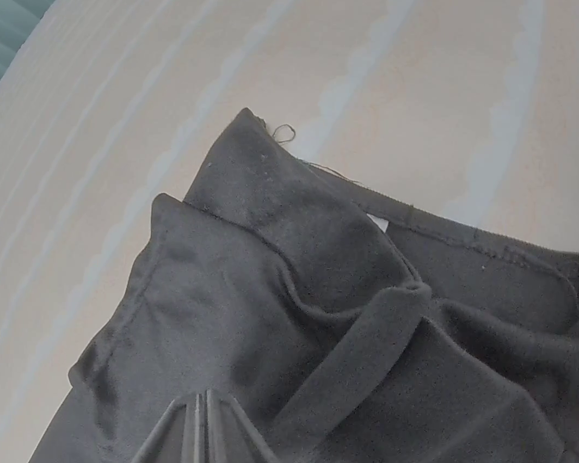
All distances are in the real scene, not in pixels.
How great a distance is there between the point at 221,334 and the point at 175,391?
3.8 centimetres

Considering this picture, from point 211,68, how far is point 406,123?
129 mm

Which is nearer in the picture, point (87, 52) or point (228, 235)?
point (228, 235)

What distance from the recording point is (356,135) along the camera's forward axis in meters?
0.133

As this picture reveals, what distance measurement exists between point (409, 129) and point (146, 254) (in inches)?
5.61

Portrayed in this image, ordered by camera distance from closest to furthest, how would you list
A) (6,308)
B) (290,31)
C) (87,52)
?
1. (290,31)
2. (6,308)
3. (87,52)

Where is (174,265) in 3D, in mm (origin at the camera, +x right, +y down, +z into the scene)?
(-54, 16, 126)

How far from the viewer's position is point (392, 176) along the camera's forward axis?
124 millimetres

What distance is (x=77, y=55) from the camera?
28.6cm

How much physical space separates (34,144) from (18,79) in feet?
1.506

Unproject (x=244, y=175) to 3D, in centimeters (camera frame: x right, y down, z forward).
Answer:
(-1.9, -2.5, 12.5)

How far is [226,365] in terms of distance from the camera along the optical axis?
0.103 meters

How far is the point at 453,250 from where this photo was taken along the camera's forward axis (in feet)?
0.349

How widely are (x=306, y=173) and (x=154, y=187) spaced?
9.8 cm

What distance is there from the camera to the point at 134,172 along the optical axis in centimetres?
17.0

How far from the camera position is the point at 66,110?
241 mm

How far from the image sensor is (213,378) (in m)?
0.103

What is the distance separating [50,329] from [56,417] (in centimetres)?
6.9

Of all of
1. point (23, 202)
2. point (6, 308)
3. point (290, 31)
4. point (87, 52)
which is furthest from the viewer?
point (87, 52)

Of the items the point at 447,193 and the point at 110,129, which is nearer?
the point at 447,193

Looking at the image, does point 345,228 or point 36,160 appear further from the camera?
point 36,160

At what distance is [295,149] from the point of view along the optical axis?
140mm

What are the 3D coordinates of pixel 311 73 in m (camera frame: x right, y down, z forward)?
(0.016, -0.086, 0.150)
